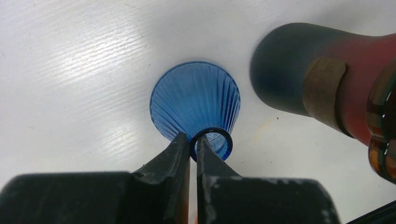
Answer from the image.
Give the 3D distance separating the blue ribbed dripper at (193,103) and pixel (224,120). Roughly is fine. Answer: approximately 1 inch
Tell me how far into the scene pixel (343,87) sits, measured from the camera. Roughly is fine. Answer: approximately 4 inches
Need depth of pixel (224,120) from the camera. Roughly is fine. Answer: approximately 6 inches
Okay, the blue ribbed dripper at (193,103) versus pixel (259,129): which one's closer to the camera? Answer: the blue ribbed dripper at (193,103)
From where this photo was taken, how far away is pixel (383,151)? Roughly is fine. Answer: approximately 4 inches
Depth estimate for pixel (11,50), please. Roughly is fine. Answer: approximately 7 inches
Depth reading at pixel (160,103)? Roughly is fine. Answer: approximately 7 inches
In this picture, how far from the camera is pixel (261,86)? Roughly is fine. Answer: approximately 8 inches
